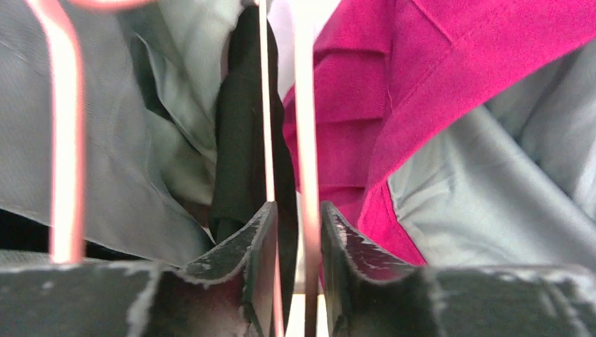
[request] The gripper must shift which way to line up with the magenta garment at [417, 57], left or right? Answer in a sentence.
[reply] With the gripper as reference, the magenta garment at [417, 57] sits to the right.
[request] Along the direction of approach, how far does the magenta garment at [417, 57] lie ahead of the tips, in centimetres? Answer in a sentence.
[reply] Only counting the approach direction, the magenta garment at [417, 57] is forward of the fingertip plane by 5.8cm.
